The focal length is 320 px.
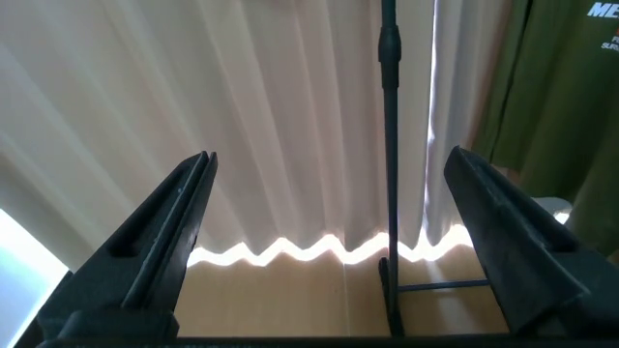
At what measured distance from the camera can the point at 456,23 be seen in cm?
63.2

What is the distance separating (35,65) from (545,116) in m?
1.104

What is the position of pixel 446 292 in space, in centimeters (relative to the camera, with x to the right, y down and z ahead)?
(45.3, 37.1, 100.3)

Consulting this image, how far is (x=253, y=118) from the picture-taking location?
853mm

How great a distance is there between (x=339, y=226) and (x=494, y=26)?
0.775 metres

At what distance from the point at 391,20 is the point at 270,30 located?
339mm

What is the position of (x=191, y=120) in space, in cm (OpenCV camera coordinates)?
(-30.4, -15.2, 84.4)

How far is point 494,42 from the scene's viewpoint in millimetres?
701

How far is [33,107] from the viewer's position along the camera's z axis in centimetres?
79.7

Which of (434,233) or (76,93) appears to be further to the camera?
(434,233)

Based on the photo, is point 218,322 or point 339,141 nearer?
point 339,141

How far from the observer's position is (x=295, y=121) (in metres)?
0.863

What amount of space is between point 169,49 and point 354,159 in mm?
557

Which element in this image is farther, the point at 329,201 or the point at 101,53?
the point at 329,201

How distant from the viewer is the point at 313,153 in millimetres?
952

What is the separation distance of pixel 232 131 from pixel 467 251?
875 mm

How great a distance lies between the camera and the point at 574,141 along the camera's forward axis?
577mm

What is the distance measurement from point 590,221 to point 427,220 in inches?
21.81

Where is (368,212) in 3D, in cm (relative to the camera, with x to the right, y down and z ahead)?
(22.2, 12.3, 109.8)

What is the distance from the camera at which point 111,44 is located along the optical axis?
708mm

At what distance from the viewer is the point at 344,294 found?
109.7 cm
